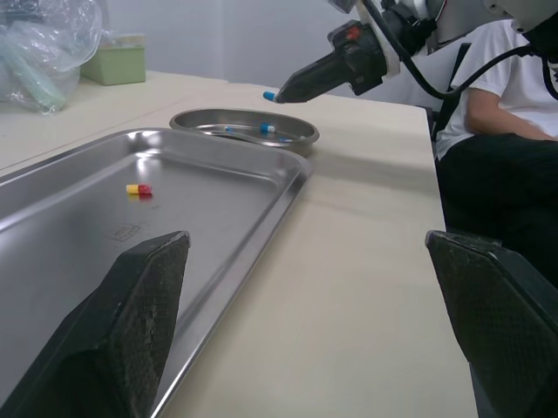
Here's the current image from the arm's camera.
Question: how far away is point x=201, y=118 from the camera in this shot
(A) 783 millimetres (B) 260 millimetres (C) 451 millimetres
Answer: C

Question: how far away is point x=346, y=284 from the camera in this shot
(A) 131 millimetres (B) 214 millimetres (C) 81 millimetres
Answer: B

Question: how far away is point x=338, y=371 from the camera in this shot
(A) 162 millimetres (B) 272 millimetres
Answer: A

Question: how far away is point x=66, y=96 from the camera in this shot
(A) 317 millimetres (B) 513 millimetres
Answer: B

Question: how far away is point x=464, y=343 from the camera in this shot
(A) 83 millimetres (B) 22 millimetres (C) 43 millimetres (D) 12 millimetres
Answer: A

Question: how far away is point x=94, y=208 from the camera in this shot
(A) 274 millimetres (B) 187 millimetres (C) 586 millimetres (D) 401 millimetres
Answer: A

